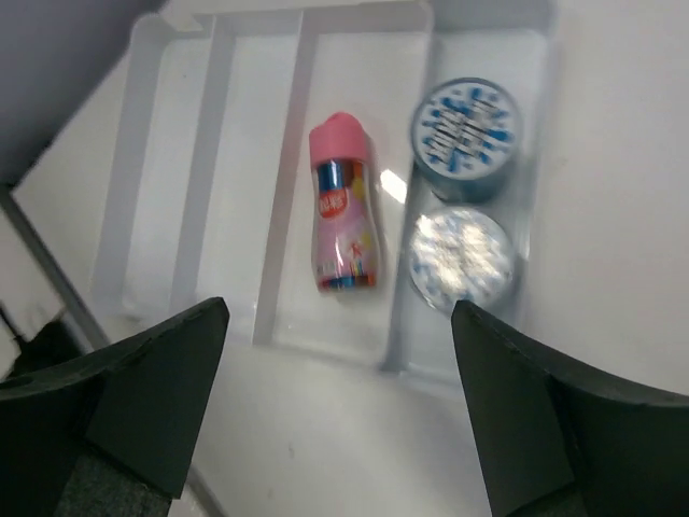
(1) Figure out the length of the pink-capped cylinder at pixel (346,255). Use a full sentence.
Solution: Measured end to end, the pink-capped cylinder at pixel (346,255) is approximately 12.7cm.
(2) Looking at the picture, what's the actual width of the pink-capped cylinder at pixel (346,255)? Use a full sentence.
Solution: To grasp the pink-capped cylinder at pixel (346,255), the gripper must open about 3.9cm.
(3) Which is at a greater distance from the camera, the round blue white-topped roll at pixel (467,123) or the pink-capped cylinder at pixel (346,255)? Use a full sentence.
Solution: In this photo, of the round blue white-topped roll at pixel (467,123) and the pink-capped cylinder at pixel (346,255), the more distant one is the pink-capped cylinder.
